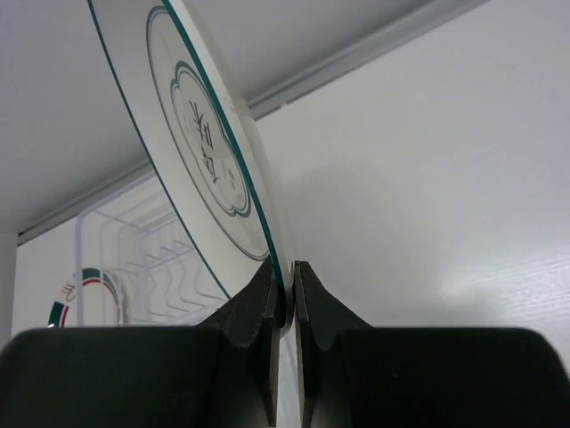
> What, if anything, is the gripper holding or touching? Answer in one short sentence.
The gripper is holding a plate by its edge.
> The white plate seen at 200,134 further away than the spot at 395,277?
No.
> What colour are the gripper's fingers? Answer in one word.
Black
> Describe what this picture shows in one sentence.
A black gripper holds a white plate with a dark green rim above a pale surface, with a white wire rack and another round patterned dish behind it.
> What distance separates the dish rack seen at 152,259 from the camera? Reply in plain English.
From where the picture was taken, the dish rack seen at 152,259 is about 601 mm away.
